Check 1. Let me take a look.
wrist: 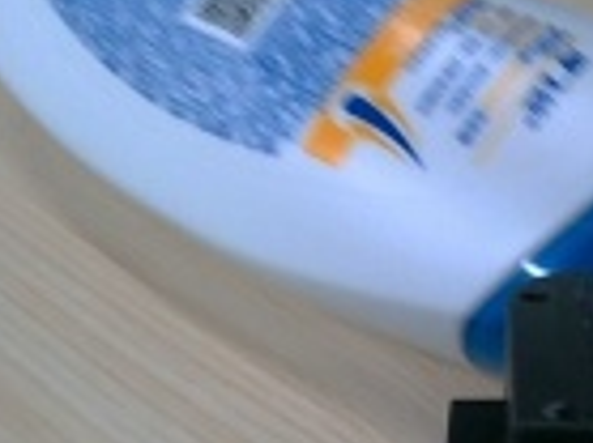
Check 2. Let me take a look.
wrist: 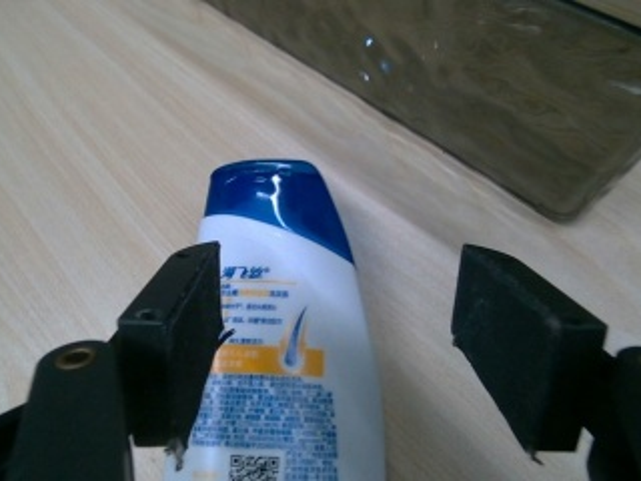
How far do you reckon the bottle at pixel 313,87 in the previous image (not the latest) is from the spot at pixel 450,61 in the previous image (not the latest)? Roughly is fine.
21 millimetres
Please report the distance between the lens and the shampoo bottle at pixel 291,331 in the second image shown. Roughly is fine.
120 millimetres
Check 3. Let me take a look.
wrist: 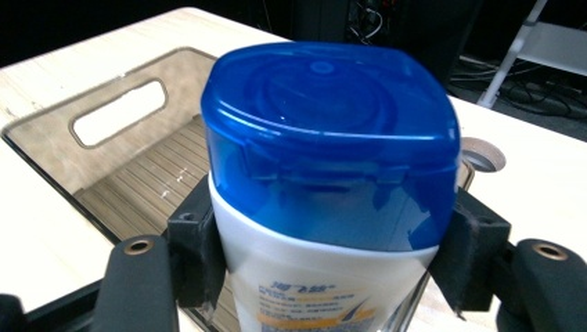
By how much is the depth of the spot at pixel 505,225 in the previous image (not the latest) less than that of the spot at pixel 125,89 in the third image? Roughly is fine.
80 millimetres
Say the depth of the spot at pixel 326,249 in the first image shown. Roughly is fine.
137 millimetres
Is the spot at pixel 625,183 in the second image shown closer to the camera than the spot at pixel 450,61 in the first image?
no
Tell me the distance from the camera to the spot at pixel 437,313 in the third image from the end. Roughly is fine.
129 millimetres
